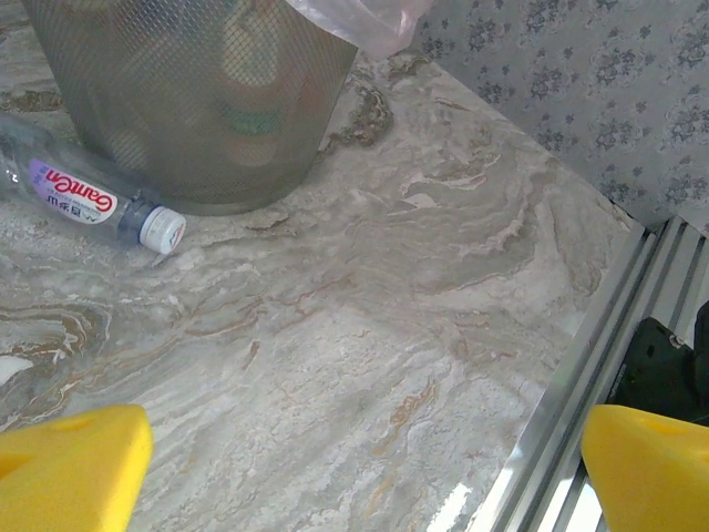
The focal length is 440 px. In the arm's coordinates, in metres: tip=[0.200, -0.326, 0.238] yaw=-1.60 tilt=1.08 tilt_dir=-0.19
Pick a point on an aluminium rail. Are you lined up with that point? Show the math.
Aluminium rail: at (604, 366)
Going straight down, the gripper lands at: (261, 517)
Error right in the image ≈ 0.308 m
Error up in the image ≈ 0.136 m
Image right, in the arm's axes = (cos(yaw), sin(yaw)) = (cos(-1.60), sin(-1.60)) = (-0.029, -1.000)
Image up, in the arm's axes = (-sin(yaw), cos(yaw)) = (1.000, -0.029)
Move = error right × image right + error up × image up = 0.308 × (-0.029, -1.000) + 0.136 × (1.000, -0.029) = (0.127, -0.312) m
New position = tip + move = (0.200, -0.326) + (0.127, -0.312) = (0.327, -0.638) m
Distance to move = √(0.127² + (-0.312)²) = 0.337 m
Lined up (within 0.02 m)? 0.337 ≥ 0.02, so no
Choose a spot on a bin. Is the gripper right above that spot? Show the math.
Bin: at (189, 100)
Going straight down, the gripper lands at: (261, 517)
Error right in the image ≈ -0.087 m
Error up in the image ≈ 0.219 m
Image right, in the arm's axes = (cos(yaw), sin(yaw)) = (cos(-1.60), sin(-1.60)) = (-0.029, -1.000)
Image up, in the arm's axes = (-sin(yaw), cos(yaw)) = (1.000, -0.029)
Move = error right × image right + error up × image up = -0.087 × (-0.029, -1.000) + 0.219 × (1.000, -0.029) = (0.222, 0.081) m
New position = tip + move = (0.200, -0.326) + (0.222, 0.081) = (0.422, -0.245) m
Distance to move = √(0.222² + 0.081²) = 0.236 m
Lined up (within 0.02 m)? 0.236 ≥ 0.02, so no
